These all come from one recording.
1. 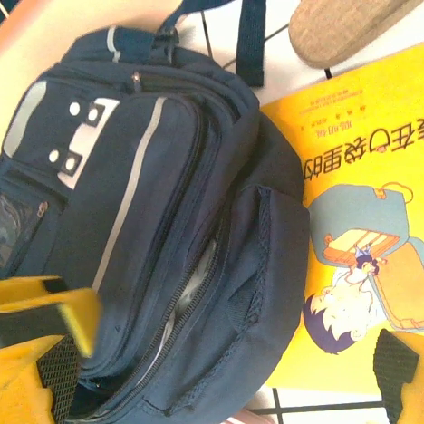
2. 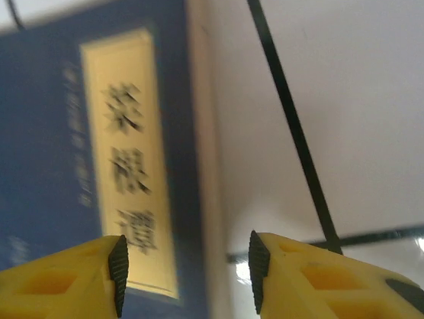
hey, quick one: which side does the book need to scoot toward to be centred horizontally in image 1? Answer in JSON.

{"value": "left"}

